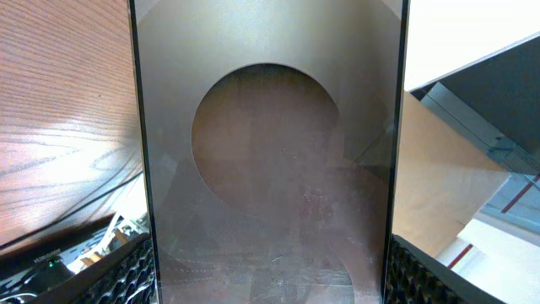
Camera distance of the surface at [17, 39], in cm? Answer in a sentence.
The camera sees the surface at [17, 39] at a depth of 19.3 centimetres.
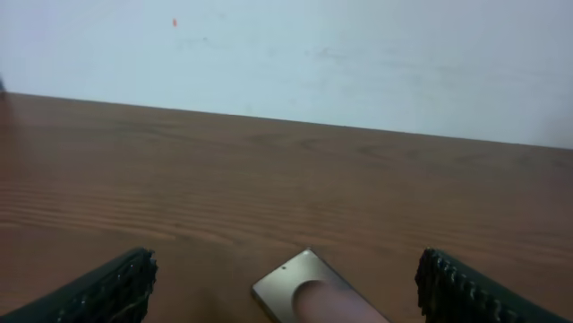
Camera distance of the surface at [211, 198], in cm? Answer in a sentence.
The camera sees the surface at [211, 198] at a depth of 37.8 centimetres.
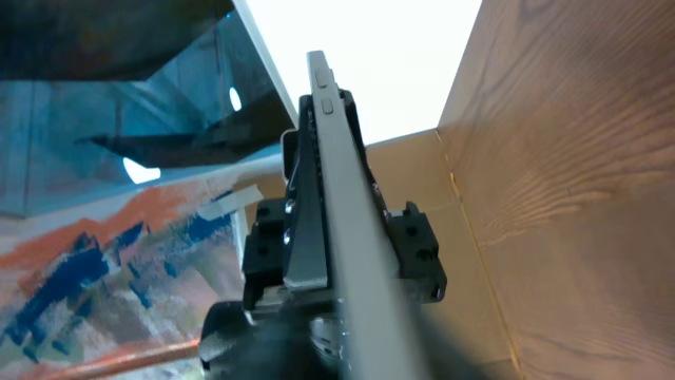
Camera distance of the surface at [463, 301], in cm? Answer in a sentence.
The camera sees the surface at [463, 301] at a depth of 84.4 centimetres.
